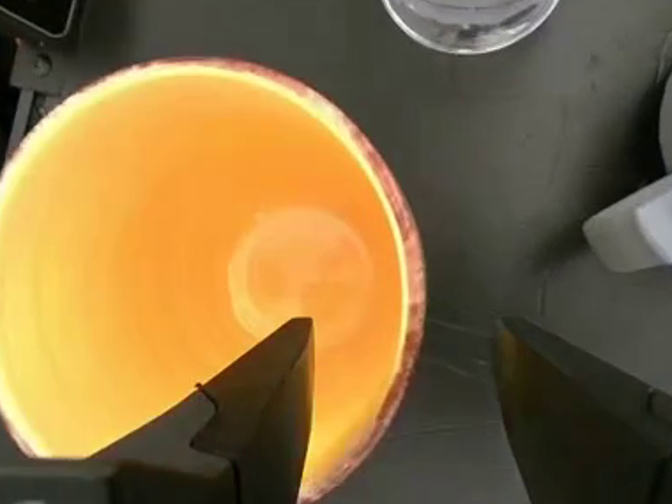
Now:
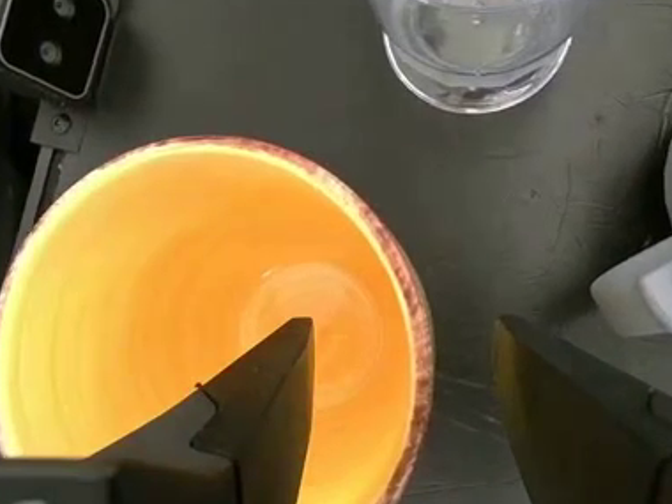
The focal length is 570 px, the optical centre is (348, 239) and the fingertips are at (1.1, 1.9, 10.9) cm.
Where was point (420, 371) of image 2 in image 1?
[410, 321]
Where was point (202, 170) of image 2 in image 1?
[188, 96]
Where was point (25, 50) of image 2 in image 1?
out of view
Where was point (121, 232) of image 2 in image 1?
[103, 169]
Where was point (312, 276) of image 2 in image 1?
[305, 223]
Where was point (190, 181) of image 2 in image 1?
[175, 109]
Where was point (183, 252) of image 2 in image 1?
[170, 187]
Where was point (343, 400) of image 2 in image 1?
[333, 344]
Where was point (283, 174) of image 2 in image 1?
[275, 99]
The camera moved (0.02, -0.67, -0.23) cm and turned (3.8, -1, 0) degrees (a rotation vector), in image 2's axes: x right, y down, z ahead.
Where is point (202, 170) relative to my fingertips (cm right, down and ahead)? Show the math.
Match in image 1: (188, 96)
Lens distortion: small
With the camera's turn undone = (188, 96) rotated by (-3.8, 1, 0) degrees = (201, 136)
Disparity in y = 136 - 170 = -34 px
Pixels from centre = 136 - 239 = -103 px
Depth = (focal length · move down - pixels from centre · move ahead) / disparity = (570 · (-0.67) - (-103) · (-0.23)) / (-34) = (-381.9 - 23.69) / (-34) = -405.59 / (-34) = 11.9 cm
Right of the camera = (x - centre x) · depth / focal length = (202 - 348) · 11.9 / 570 = -3.0 cm
Down from the camera = (y - centre y) · depth / focal length = (170 - 239) · 11.9 / 570 = -1.4 cm
Offset = (right, down, depth) - fingertips = (-3.0, -1.4, 11.9) - (1.1, 1.9, 10.9) = (-4.1, -3.3, 1.0) cm
Is that point where the fingertips would close? no
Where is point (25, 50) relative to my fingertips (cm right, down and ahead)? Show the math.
Match in image 1: out of view, so can't triangulate
Depth by eye ≈ 19.7 cm
Right of the camera ≈ -11.3 cm
Down from the camera ≈ -6.6 cm
Offset = (right, down, depth) - fingertips = (-11.3, -6.6, 19.7) - (1.1, 1.9, 10.9) = (-12.4, -8.5, 8.8) cm
Is that point where the fingertips would close? no
